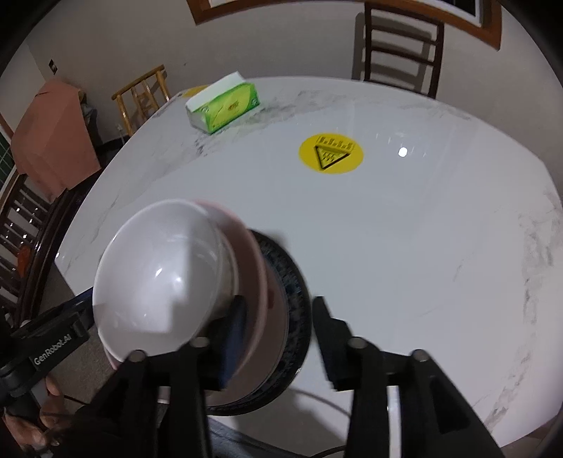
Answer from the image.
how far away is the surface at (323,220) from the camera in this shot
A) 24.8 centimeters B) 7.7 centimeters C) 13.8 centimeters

A

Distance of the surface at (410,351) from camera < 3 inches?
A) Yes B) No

B

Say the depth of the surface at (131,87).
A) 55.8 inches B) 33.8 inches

B

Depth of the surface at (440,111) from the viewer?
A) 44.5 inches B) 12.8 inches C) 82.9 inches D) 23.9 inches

B

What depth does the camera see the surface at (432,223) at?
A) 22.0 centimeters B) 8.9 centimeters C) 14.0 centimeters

A

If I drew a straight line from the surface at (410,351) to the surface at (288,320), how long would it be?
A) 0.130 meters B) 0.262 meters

A

